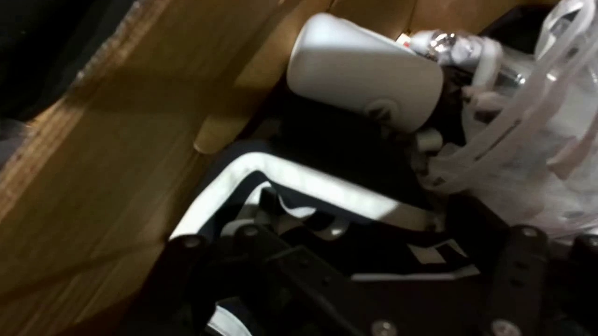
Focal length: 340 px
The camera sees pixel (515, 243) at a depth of 0.106 metres.
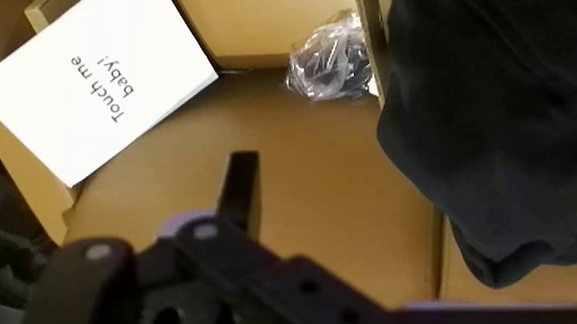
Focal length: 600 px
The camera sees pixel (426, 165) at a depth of 0.606 metres.
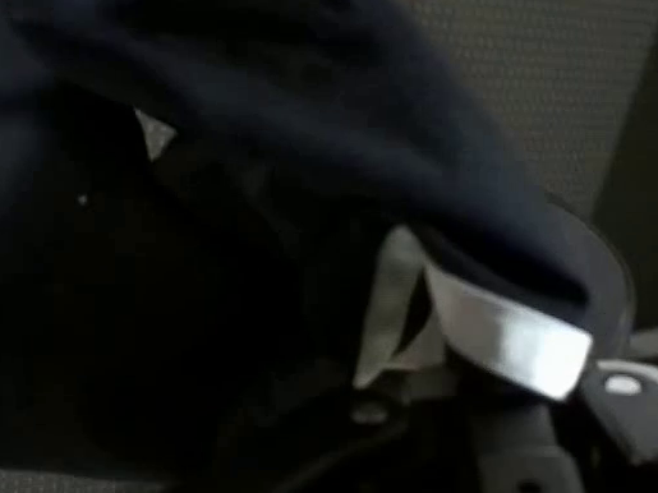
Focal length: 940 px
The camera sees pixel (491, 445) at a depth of 0.112 metres.
